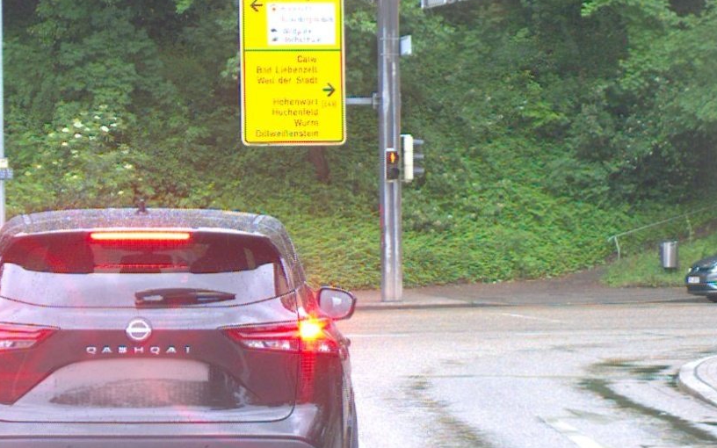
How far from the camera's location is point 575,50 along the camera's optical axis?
6844 centimetres

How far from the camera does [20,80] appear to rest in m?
64.6

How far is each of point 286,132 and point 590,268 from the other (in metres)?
9.49

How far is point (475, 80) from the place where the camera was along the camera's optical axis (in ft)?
215

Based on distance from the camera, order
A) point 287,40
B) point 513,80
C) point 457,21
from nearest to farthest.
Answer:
point 287,40 < point 457,21 < point 513,80

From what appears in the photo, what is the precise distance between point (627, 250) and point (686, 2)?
18.4 ft

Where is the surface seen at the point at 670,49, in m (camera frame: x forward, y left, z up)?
(65.48, -6.74, 3.74)

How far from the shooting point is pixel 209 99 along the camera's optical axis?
65.6 meters

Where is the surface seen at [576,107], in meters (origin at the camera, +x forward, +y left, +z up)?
(66.35, -4.78, 2.54)

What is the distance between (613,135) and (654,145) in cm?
103

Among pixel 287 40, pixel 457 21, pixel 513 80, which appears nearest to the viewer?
pixel 287 40

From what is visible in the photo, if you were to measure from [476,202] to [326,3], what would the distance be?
839 centimetres

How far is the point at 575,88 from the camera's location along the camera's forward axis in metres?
66.9

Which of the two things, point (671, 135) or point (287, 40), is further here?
point (671, 135)

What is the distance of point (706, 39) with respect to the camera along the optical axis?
62.9 m

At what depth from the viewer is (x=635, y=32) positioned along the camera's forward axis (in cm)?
7045

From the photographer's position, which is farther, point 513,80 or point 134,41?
point 513,80

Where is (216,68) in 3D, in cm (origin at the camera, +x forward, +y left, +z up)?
(6759, 318, 348)

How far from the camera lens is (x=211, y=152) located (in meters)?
63.0

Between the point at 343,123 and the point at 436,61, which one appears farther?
the point at 436,61

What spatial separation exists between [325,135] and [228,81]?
29.8 feet

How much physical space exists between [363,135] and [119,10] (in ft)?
31.5

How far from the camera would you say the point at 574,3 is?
223 feet
